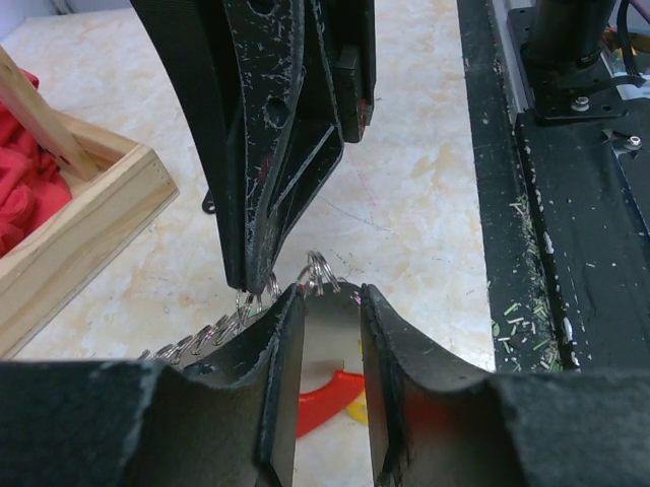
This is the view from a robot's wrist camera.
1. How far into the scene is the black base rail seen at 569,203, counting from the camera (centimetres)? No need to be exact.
The camera is 28 centimetres from the black base rail seen at 569,203.
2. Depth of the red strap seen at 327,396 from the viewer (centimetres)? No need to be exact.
Close to 21 centimetres.
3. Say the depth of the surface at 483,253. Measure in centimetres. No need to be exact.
Around 27 centimetres.
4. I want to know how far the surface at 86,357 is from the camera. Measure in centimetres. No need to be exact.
Maybe 27 centimetres.
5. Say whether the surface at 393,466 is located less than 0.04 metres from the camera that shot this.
no
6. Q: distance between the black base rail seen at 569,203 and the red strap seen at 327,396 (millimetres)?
It's about 219 millimetres.
